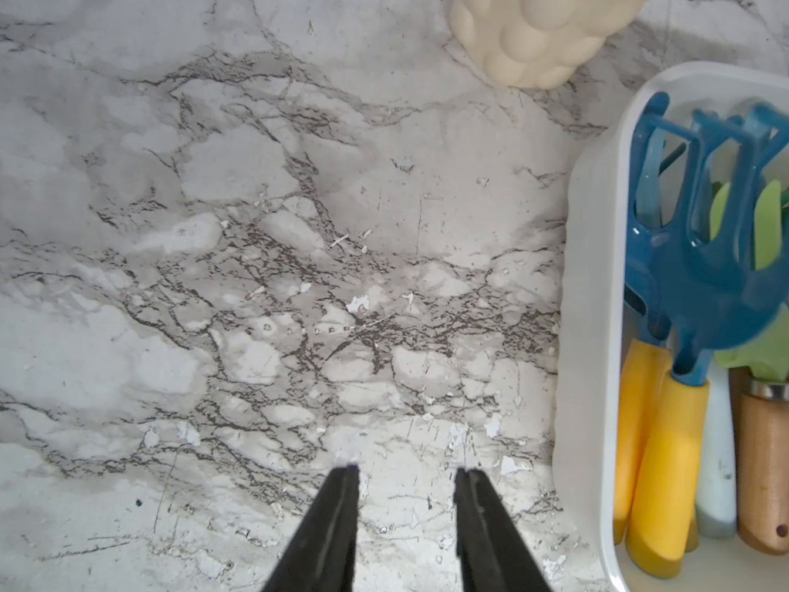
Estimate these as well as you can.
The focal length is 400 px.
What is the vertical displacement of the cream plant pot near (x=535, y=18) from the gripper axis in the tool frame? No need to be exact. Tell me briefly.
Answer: Looks like 10 centimeters up.
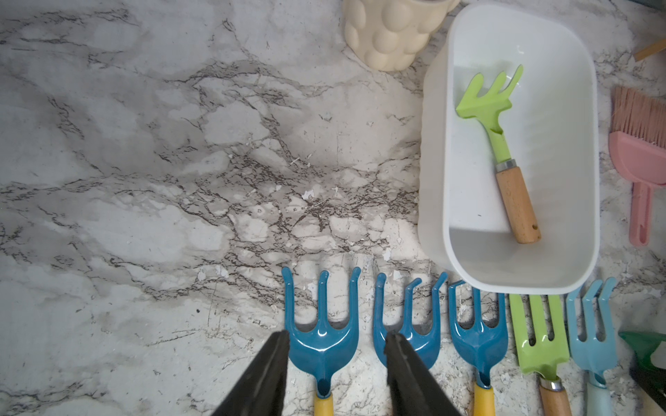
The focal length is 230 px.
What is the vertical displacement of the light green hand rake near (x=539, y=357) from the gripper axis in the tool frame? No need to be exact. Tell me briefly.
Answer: Looks like 17 centimeters down.
